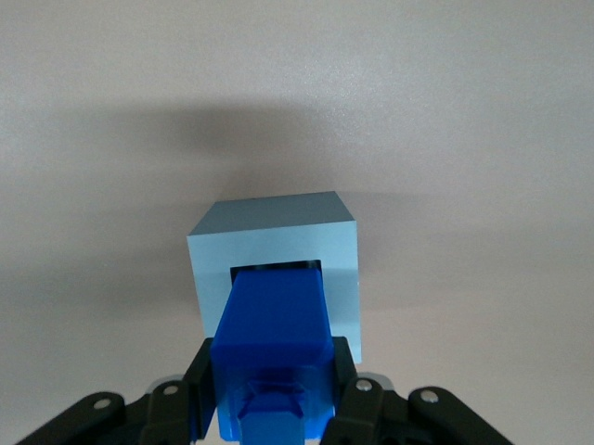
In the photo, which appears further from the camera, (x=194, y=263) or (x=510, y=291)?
(x=510, y=291)

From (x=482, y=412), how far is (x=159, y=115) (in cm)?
37.3

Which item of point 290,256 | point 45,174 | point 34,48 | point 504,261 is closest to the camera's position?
point 290,256

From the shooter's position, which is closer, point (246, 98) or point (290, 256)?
point (290, 256)

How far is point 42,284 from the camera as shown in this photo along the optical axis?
276 mm

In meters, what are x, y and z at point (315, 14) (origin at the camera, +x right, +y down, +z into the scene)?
(0.009, -0.139, 0.235)

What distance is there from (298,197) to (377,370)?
170mm

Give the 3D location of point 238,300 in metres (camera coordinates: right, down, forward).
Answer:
(-0.029, 0.035, 0.162)

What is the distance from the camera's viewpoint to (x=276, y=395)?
12.1 cm

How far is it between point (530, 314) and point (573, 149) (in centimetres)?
13.8

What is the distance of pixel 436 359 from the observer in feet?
1.013

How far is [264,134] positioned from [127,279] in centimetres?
15.5

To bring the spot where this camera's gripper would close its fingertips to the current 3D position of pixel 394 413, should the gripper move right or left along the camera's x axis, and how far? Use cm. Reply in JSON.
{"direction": "right", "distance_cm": 3.6}

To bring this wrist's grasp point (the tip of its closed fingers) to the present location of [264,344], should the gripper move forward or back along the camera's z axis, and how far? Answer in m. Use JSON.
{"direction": "back", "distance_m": 0.025}

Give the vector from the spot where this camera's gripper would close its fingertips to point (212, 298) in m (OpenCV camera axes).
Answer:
(-0.040, -0.010, 0.046)

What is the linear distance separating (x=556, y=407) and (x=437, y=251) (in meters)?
0.201

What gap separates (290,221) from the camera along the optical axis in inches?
7.84

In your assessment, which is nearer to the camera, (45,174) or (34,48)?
(34,48)

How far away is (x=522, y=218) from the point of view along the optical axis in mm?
279

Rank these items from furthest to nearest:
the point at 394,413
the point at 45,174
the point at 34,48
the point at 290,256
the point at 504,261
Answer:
1. the point at 504,261
2. the point at 45,174
3. the point at 34,48
4. the point at 290,256
5. the point at 394,413

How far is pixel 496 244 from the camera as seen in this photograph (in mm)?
283

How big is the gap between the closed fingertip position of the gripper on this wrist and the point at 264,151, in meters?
0.147

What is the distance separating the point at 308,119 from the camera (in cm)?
25.2

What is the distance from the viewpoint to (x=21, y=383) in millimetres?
298

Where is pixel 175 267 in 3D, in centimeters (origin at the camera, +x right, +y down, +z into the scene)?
(-9.7, 3.5, 27.7)

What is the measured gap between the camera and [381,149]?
0.260 metres

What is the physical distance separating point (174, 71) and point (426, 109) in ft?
0.579
